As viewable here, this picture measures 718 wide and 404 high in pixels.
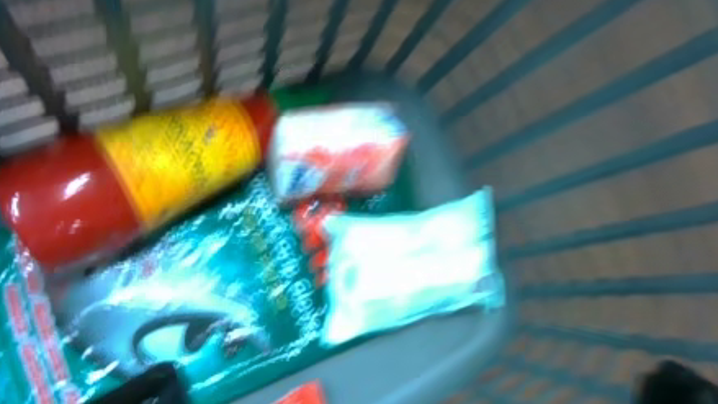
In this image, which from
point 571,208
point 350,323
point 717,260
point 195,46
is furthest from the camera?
point 350,323

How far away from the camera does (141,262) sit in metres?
0.308

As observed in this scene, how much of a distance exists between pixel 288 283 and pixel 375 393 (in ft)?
0.299

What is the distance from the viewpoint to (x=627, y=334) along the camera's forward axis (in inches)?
10.87

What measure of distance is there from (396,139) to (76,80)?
0.165m

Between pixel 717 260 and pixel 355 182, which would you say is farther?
pixel 355 182

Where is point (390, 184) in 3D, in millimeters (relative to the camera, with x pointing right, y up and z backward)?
(21, 12, -351)

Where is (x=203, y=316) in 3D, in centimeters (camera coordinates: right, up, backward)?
(-8.6, -6.5, -31.1)

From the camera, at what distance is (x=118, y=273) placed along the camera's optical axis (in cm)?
30.4

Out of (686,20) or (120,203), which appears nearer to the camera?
(686,20)

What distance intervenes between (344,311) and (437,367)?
3.29 inches

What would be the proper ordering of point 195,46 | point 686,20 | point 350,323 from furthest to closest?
point 350,323
point 195,46
point 686,20

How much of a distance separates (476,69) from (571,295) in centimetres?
15.2

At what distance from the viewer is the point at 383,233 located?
329 millimetres

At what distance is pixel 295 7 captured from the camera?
0.269 m

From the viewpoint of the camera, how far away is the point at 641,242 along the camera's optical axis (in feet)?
0.853

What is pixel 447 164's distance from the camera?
0.377 m

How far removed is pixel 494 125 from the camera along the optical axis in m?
0.326

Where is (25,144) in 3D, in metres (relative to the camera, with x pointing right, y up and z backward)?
(-0.157, 0.027, -0.270)

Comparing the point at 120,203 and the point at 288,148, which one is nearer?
the point at 120,203

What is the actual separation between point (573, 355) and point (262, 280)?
0.189 m

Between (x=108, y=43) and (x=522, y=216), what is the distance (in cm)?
24.6

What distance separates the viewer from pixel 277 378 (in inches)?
12.67
